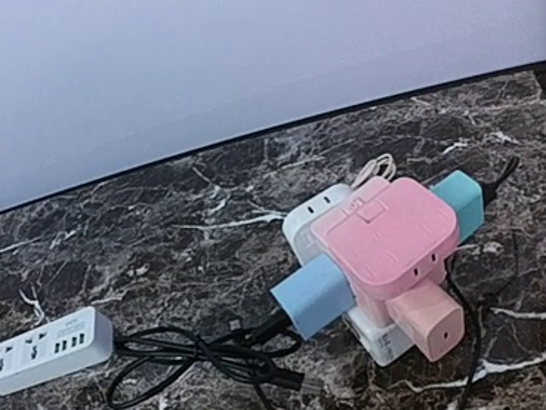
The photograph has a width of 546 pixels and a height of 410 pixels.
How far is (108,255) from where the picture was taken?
56.3 cm

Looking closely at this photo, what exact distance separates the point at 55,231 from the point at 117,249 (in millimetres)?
139

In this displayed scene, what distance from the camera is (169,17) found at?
20.40 inches

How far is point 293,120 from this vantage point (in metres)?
0.61

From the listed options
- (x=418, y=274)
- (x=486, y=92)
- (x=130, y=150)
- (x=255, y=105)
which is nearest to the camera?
(x=418, y=274)

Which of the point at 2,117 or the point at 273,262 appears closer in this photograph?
the point at 273,262

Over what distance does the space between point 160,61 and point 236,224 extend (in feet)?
0.69

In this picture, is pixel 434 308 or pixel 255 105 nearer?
pixel 434 308

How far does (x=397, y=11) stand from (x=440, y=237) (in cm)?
32.9

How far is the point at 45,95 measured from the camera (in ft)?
1.97

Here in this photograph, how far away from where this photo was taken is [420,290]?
27.0cm

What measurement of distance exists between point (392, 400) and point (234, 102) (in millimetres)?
391

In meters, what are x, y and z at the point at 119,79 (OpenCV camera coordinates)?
(-0.182, -0.154, 0.580)

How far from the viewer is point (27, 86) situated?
58.9cm

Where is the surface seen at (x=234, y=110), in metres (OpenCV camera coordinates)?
(-0.045, -0.115, 0.608)

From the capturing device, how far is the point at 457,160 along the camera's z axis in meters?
0.46

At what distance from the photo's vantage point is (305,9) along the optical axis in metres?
0.51

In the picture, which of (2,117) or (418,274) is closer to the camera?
(418,274)

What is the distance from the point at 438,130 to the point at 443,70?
0.10 meters

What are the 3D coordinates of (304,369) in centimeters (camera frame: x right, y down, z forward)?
(2.6, 12.7, 38.1)

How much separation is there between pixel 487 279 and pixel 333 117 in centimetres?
27.2

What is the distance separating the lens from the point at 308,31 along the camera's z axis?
52.6cm

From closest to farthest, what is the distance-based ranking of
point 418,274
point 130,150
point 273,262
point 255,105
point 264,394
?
point 418,274 < point 264,394 < point 273,262 < point 255,105 < point 130,150
